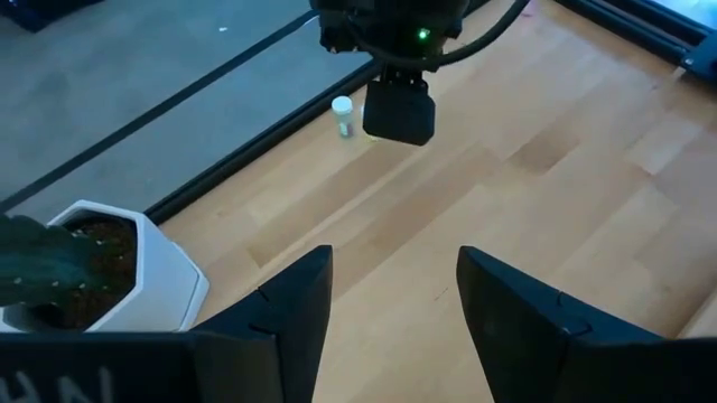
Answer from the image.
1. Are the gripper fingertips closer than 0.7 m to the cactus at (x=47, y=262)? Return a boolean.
True
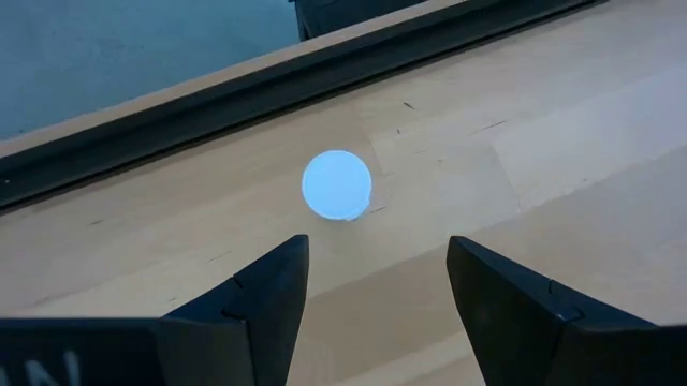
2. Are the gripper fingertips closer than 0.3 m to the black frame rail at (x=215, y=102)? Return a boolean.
True
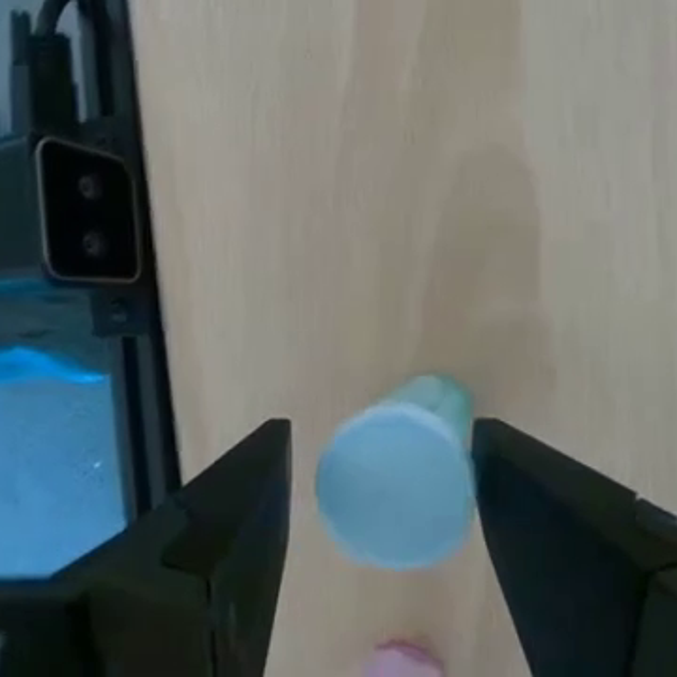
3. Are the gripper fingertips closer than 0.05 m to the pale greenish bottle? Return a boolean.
True
